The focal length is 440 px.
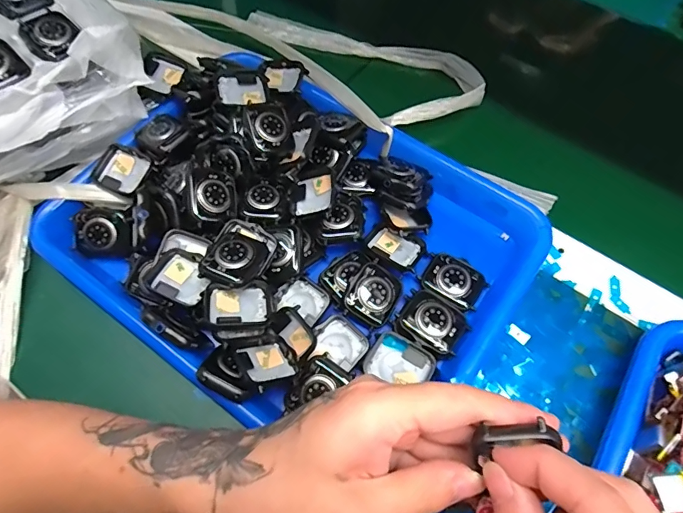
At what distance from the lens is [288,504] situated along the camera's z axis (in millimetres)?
179

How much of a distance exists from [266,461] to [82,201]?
0.874 feet

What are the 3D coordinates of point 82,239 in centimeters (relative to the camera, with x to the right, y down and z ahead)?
(-19.9, -1.3, 34.0)

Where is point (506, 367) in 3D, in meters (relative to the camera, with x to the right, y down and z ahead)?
(0.118, 0.079, 0.314)

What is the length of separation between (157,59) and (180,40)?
3.35 inches

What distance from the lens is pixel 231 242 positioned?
0.311 metres

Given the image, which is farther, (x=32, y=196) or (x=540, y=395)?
(x=32, y=196)

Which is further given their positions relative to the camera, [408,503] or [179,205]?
[179,205]

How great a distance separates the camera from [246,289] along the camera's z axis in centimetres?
30.9

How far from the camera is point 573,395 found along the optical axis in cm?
30.8

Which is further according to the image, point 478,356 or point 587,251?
point 587,251

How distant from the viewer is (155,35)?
17.58 inches

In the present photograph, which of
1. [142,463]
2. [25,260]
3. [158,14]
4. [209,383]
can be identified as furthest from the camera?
[158,14]

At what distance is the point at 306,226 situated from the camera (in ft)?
1.127

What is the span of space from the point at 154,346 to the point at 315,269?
0.125 metres

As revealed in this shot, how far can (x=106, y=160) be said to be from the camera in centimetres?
35.1

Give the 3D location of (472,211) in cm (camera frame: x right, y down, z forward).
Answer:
(10.7, -3.7, 35.8)

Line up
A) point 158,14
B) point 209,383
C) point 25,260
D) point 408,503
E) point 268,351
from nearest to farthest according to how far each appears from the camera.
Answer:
point 408,503
point 209,383
point 268,351
point 25,260
point 158,14

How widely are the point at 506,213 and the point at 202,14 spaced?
35.6 centimetres

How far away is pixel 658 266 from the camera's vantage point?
1.601 feet

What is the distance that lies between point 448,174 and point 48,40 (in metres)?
0.323

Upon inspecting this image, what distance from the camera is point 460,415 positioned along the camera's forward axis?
0.185 metres

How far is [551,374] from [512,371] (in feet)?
0.090
